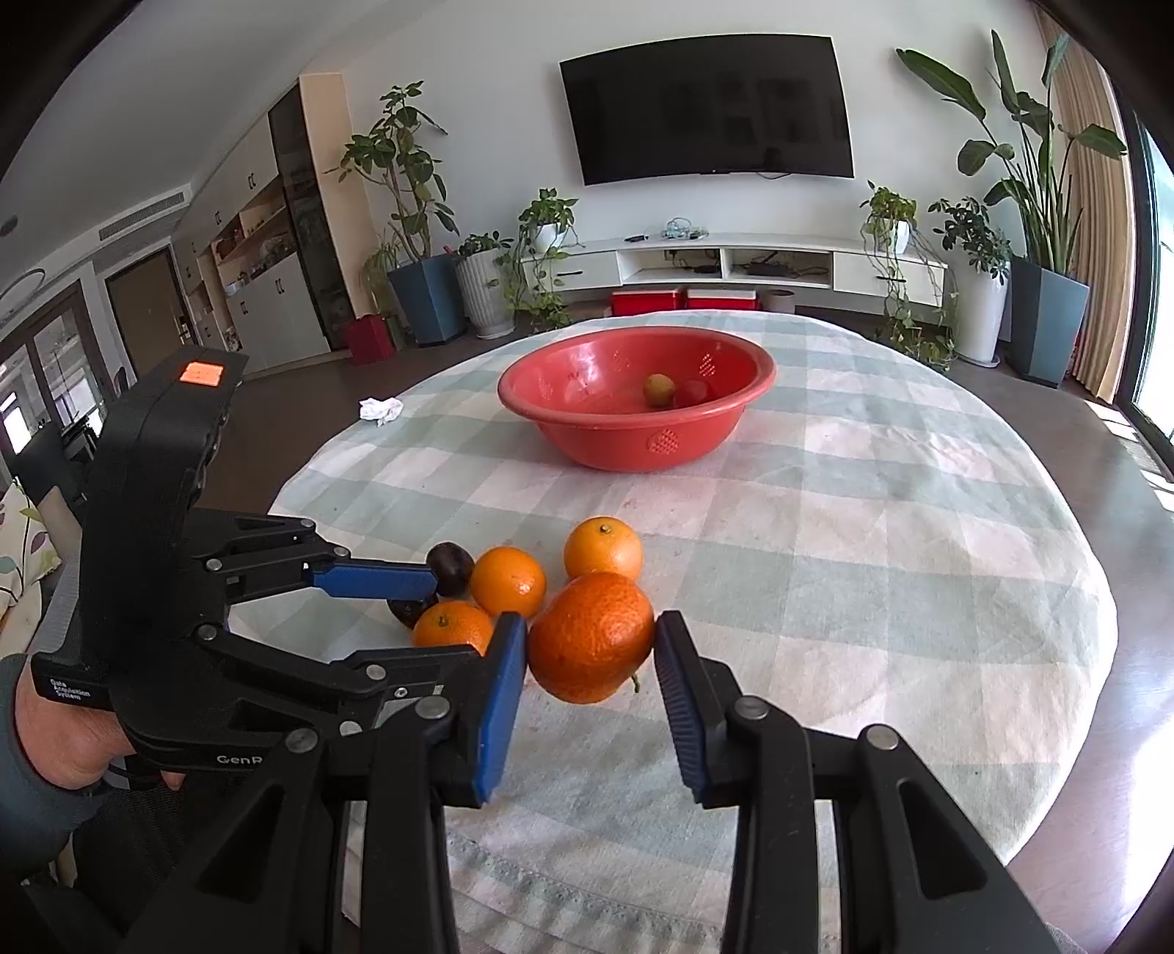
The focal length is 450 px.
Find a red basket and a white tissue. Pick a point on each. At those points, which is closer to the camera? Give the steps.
Red basket: pixel (580, 389), depth ≈ 37.7 cm
White tissue: pixel (373, 409), depth ≈ 43.2 cm
Depths: 37.7 < 43.2
Closer: red basket
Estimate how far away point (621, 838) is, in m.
0.125
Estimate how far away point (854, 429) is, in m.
0.301
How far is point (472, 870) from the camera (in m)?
0.118
